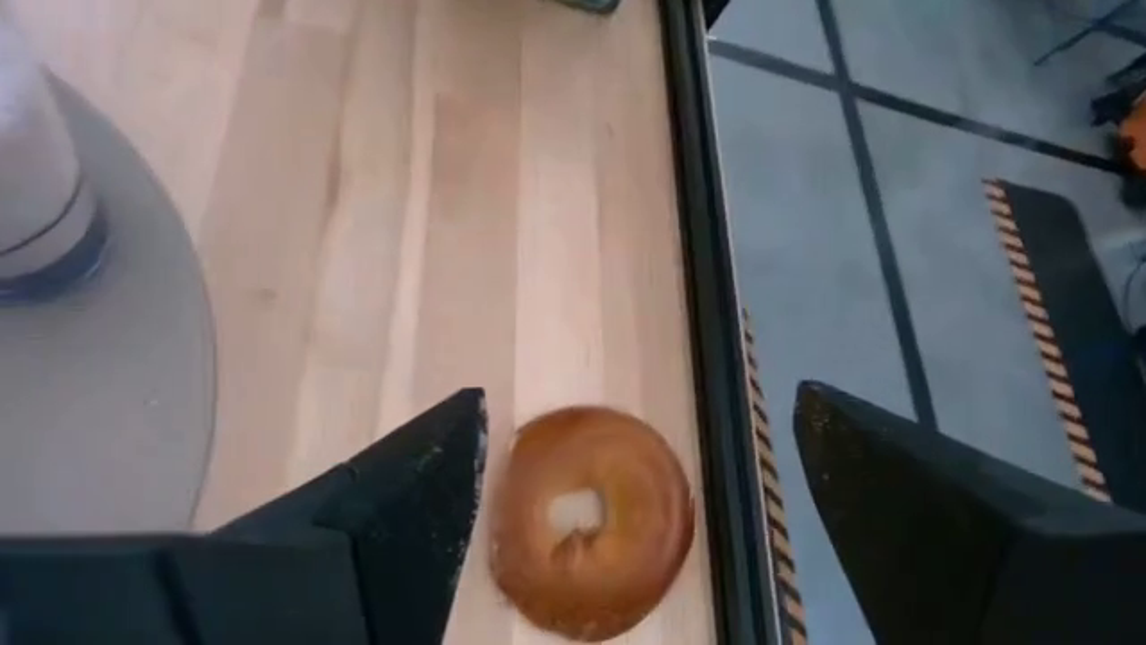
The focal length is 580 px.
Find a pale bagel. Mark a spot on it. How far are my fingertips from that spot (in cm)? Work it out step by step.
Where the fingertips would meet: at (629, 420), depth ≈ 10.9 cm
Pale bagel: at (591, 522), depth ≈ 25.5 cm
Forward = object depth - fingertip depth = 25.5 - 10.9 = 14.6 cm
Right of the fingertips ≈ -0.2 cm
Down from the fingertips ≈ 7.0 cm
Distance = sqrt(forward^2 + right^2 + down^2) = sqrt(14.6^2 + (-0.2)^2 + 7.0^2) = 16.2 cm
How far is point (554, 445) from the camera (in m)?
0.26
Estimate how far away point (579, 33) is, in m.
0.40
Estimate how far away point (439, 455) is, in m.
0.08
